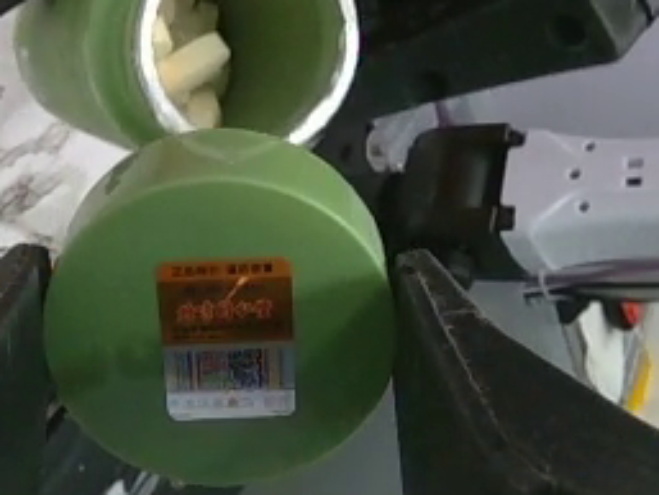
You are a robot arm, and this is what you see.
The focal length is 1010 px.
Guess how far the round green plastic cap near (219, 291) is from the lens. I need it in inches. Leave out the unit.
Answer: 5
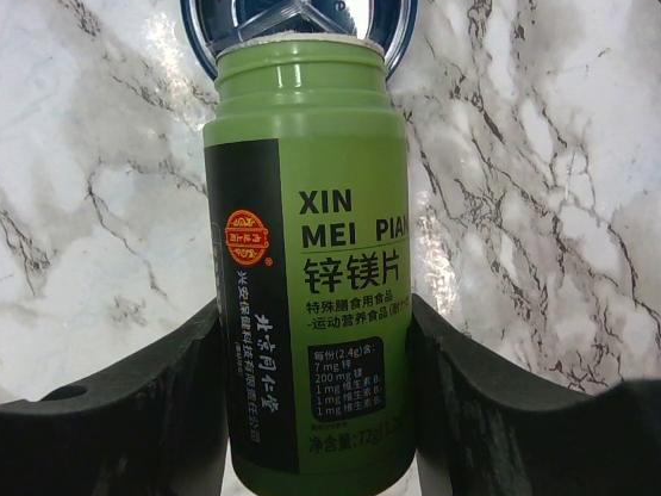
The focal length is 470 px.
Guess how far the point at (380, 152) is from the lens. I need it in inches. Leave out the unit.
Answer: 4
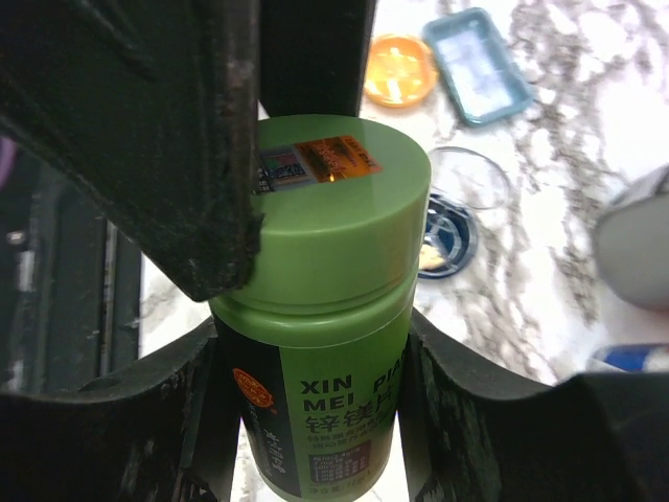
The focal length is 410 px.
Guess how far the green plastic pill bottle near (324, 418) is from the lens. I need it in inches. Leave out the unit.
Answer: 4
